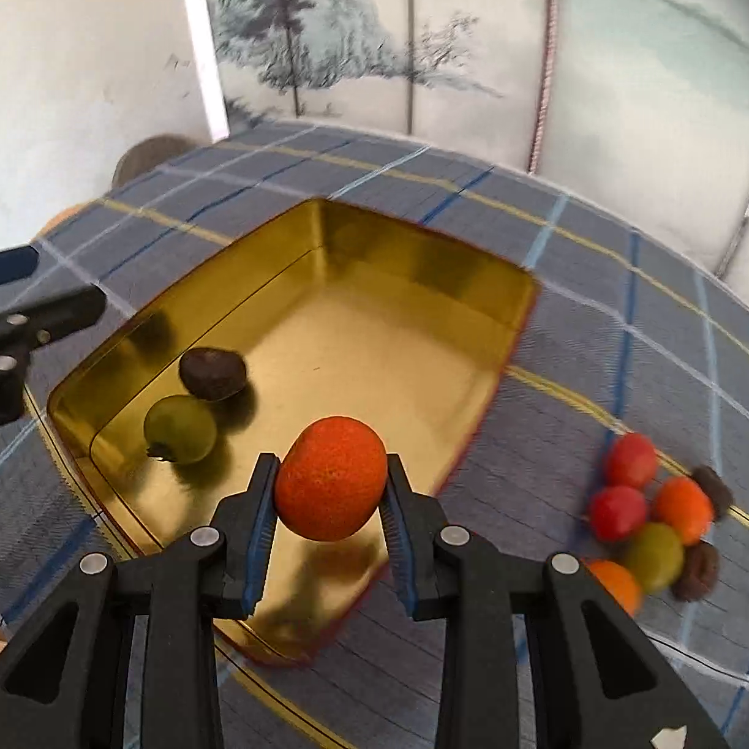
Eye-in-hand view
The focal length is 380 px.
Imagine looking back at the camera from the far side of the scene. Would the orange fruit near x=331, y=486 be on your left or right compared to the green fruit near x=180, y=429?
Left
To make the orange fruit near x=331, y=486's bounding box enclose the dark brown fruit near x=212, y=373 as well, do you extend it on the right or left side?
Left
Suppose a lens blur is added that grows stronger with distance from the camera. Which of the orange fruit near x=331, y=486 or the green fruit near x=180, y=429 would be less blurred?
The orange fruit
